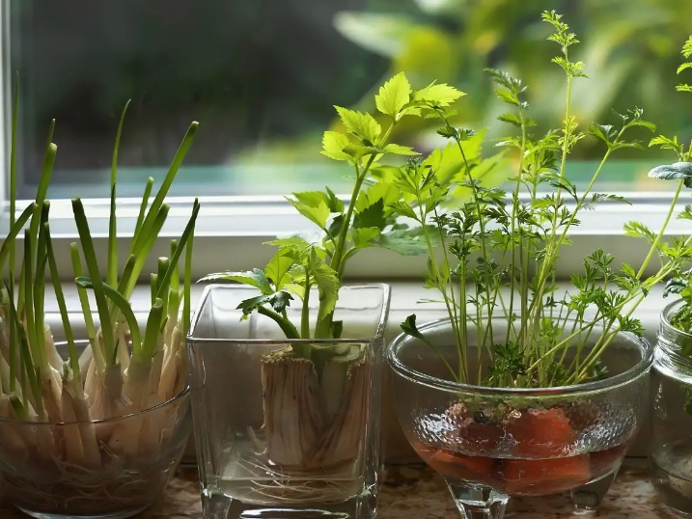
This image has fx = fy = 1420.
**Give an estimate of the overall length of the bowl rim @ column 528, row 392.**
0.120 m

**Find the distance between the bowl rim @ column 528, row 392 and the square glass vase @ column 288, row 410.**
0.117 m

